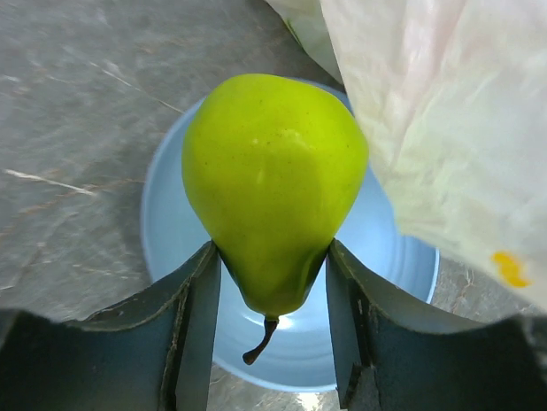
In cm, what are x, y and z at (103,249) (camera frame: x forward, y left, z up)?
(20.2, 9.9, -2.5)

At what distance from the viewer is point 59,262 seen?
7.61 inches

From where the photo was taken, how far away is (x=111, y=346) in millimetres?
50

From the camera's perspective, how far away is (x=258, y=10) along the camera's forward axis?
0.939ft

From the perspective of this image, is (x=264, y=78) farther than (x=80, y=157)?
No

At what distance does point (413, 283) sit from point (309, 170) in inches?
6.58

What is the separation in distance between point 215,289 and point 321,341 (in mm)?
120

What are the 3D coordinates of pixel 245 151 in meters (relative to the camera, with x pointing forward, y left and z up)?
(0.114, 0.009, 0.018)

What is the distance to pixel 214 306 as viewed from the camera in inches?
4.99

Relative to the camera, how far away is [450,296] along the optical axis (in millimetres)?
269

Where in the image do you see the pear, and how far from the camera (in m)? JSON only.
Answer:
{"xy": [273, 182], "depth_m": 0.115}

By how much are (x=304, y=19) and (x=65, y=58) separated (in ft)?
0.619

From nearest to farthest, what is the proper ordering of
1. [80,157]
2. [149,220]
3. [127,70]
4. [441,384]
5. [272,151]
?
[441,384], [272,151], [149,220], [80,157], [127,70]

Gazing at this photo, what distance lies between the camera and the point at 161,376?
0.230ft

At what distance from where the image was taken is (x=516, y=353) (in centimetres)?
3.6

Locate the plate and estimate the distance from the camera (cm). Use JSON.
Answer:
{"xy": [172, 214], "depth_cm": 20.2}

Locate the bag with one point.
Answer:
[450, 116]

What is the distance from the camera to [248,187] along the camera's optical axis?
0.382 feet

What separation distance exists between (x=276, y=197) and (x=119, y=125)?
155mm

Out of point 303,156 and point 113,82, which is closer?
point 303,156
